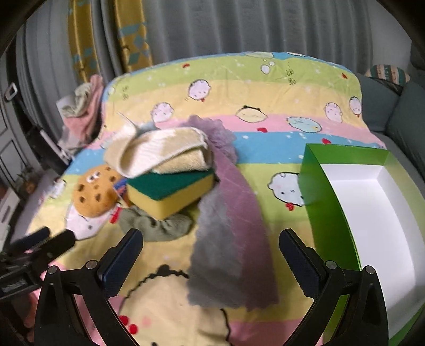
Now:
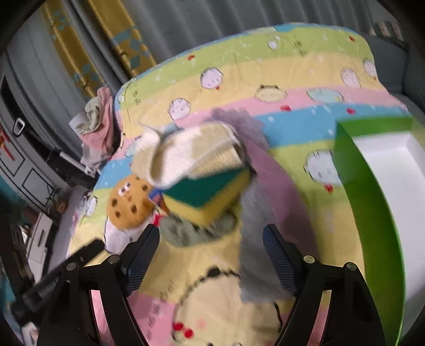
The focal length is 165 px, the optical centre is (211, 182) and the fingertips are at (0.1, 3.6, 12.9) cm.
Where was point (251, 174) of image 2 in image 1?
[214, 182]
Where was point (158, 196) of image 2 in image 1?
[122, 187]
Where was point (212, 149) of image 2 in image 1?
[181, 150]
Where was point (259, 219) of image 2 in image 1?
[215, 225]
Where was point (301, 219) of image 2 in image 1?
[257, 231]
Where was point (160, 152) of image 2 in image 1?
[133, 145]
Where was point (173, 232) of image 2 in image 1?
[130, 224]
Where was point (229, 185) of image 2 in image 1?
[191, 186]
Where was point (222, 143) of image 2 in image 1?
[191, 145]
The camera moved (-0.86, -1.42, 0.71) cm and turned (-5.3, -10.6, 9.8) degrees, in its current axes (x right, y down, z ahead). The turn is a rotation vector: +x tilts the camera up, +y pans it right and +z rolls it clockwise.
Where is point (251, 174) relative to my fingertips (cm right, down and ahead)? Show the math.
Same point in image 1: (214, 182)
Lens distortion: small
Without the rotation = (214, 182) rotated by (5.3, 10.6, -9.8) degrees = (244, 163)
Parallax in y = 163 − 174 = -11 px
Pixels from centre = 163 − 182 = -19 px
Depth = (focal length × move down − pixels from centre × move ahead) ÷ parallax = (165 × (-1.42) − (-19) × 0.71) ÷ (-11) = (-234.3 − (-13.49)) ÷ (-11) = -220.81 ÷ (-11) = 20.1 cm
Right of the camera ≈ 5.0 cm
Down from the camera ≈ -1.0 cm
From the fingertips = (right, down, depth) − fingertips = (5.0, -1.0, 20.1) − (0.1, 3.6, 12.9) = (4.9, -4.6, 7.2) cm
Would closing now pinch that exact spot? no
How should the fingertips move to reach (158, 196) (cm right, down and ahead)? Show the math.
Same point in image 1: (122, 187)
Lens distortion: too large to triangulate
Depth ≈ 23.0 cm
Right of the camera ≈ -7.7 cm
Down from the camera ≈ 2.0 cm
From the fingertips = (right, down, depth) − fingertips = (-7.7, 2.0, 23.0) − (0.1, 3.6, 12.9) = (-7.8, -1.6, 10.1) cm
Would closing now pinch that exact spot? no
